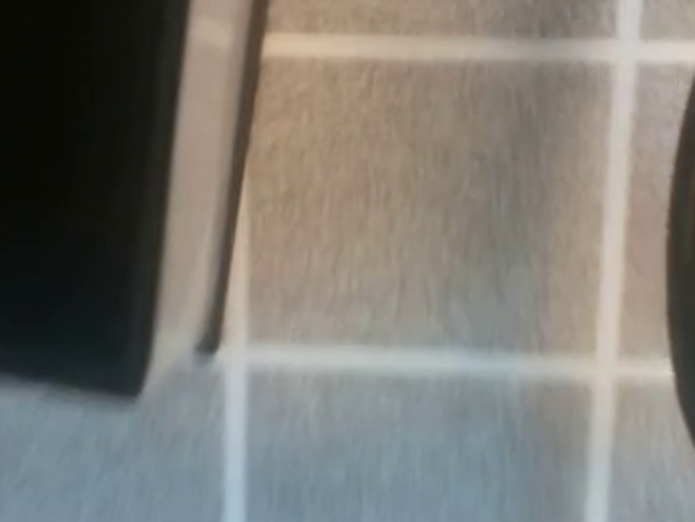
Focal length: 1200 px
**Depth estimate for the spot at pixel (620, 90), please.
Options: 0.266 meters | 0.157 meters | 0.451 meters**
0.157 meters

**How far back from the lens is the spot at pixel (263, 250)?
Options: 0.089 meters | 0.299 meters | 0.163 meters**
0.163 meters

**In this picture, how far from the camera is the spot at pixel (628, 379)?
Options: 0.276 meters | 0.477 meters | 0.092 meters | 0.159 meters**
0.159 meters

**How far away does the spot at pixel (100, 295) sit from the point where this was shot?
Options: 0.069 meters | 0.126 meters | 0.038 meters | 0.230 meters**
0.126 meters

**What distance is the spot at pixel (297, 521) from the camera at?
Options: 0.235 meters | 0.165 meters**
0.165 meters

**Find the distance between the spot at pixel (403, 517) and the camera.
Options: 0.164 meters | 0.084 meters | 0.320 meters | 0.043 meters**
0.164 meters

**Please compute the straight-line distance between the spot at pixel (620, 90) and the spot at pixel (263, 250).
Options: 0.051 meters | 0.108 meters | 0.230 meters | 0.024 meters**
0.051 meters

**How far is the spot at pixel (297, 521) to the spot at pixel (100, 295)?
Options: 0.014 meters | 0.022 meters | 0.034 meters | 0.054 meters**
0.054 meters

